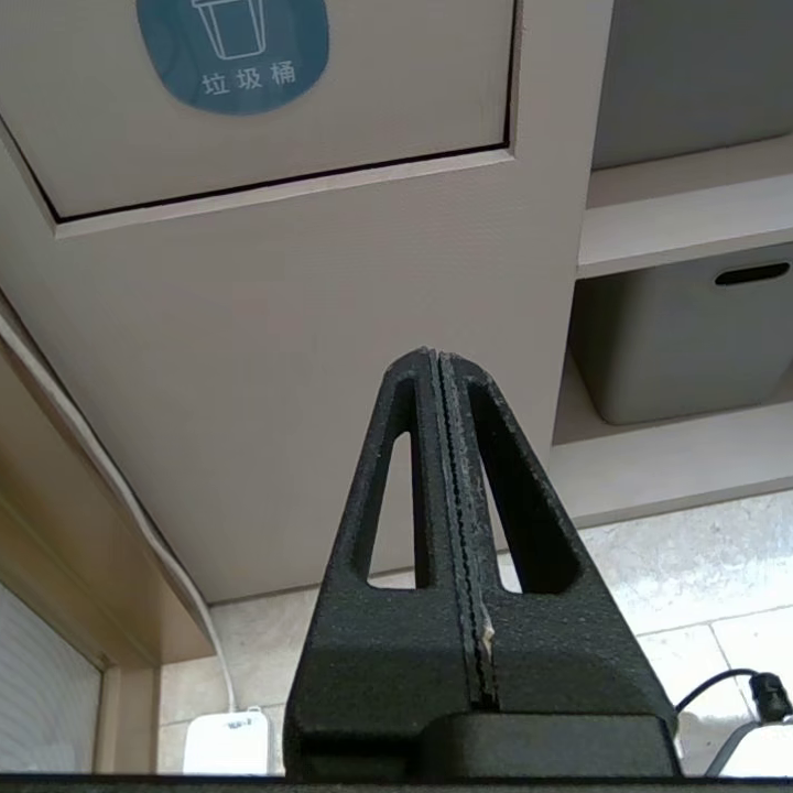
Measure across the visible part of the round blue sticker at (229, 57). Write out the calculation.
Actual span ≈ 10.1 cm
Endpoints: (150, 57), (327, 57)
Apparent span = 327 − 150 = 177 px
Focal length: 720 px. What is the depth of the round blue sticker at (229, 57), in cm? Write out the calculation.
Depth = focal length × actual span ÷ apparent span = 720 × 10.1 ÷ 177 = 41.1 cm
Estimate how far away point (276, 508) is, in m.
0.754
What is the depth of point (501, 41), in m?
0.424
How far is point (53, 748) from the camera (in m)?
0.638
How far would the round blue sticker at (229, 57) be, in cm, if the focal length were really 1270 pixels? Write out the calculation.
Depth = focal length × actual span ÷ apparent span = 1270 × 10.1 ÷ 177 = 72.5 cm
